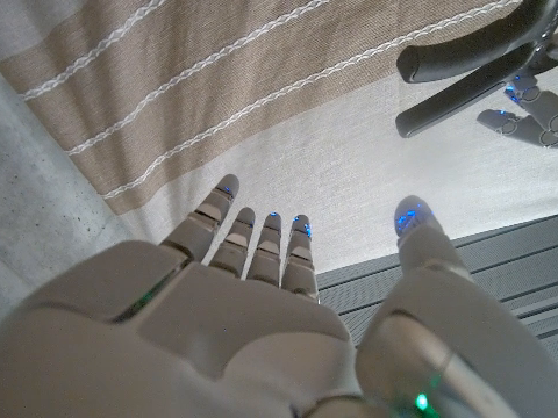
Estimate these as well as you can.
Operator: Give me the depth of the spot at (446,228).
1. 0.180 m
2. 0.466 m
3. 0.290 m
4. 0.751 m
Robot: 4
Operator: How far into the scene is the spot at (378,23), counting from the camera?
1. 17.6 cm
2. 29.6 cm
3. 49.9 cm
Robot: 3
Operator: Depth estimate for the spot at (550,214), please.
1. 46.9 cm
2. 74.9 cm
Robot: 2
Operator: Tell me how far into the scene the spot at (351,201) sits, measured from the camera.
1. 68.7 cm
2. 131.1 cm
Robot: 1
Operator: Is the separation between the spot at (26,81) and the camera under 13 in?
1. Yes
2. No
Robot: 2
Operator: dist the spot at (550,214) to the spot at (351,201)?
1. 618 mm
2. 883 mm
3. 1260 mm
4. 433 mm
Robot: 1
